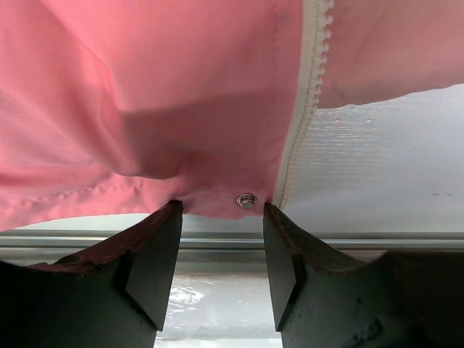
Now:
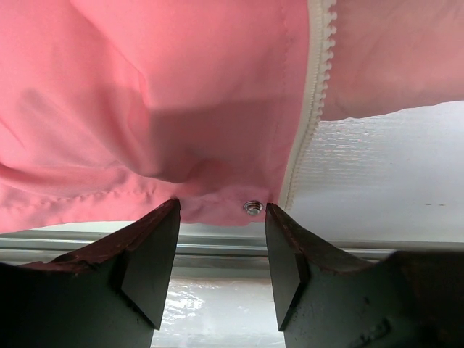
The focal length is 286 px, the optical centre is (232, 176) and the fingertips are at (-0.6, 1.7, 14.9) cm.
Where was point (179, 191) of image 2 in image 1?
[168, 186]
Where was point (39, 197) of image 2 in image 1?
[18, 199]
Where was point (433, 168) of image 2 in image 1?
[442, 156]
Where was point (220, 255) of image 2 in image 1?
[217, 249]
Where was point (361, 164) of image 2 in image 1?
[363, 154]
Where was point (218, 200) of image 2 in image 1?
[210, 193]
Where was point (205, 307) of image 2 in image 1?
[204, 302]
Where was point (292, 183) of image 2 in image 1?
[288, 175]
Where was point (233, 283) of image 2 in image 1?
[231, 277]
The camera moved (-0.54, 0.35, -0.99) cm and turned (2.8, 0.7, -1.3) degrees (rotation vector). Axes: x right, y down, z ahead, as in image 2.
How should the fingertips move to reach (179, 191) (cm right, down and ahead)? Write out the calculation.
Same point in image 1: (168, 186)
Lens distortion: small
With the camera's turn undone = (168, 186) rotated by (-2.8, -0.7, 1.3) degrees = (164, 199)
Parallax in x = 164 - 179 = -15 px
Pixels from centre = 164 - 232 = -68 px
Depth = (focal length * move right - pixels from centre * move ahead) / parallax = (286 * (-0.54) - (-68) * (-0.99)) / (-15) = (-154.44 - 67.32) / (-15) = -221.76 / (-15) = 14.8 cm
Right of the camera = (x - centre x) * depth / focal length = (179 - 232) * 14.8 / 286 = -2.7 cm
Down from the camera = (y - centre y) * depth / focal length = (191 - 176) * 14.8 / 286 = 0.8 cm
From the fingertips = (right, down, depth) - fingertips = (-2.7, 0.8, 14.8) - (-0.6, 1.7, 14.9) = (-2.1, -0.9, -0.1) cm
Would closing now pinch that exact spot? maybe
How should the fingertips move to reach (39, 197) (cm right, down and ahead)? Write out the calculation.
Same point in image 1: (18, 199)
Lens distortion: small
With the camera's turn undone = (18, 199) rotated by (-2.8, -0.7, 1.3) degrees = (11, 208)
Parallax in x = 11 - 39 = -28 px
Pixels from centre = 11 - 232 = -221 px
Depth = (focal length * move right - pixels from centre * move ahead) / parallax = (286 * (-0.54) - (-221) * (-0.99)) / (-28) = (-154.44 - 218.79) / (-28) = -373.23 / (-28) = 13.3 cm
Right of the camera = (x - centre x) * depth / focal length = (39 - 232) * 13.3 / 286 = -9.0 cm
Down from the camera = (y - centre y) * depth / focal length = (197 - 176) * 13.3 / 286 = 1.0 cm
From the fingertips = (right, down, depth) - fingertips = (-9.0, 1.0, 13.3) - (-0.6, 1.7, 14.9) = (-8.4, -0.7, -1.6) cm
Would closing now pinch that exact spot? no
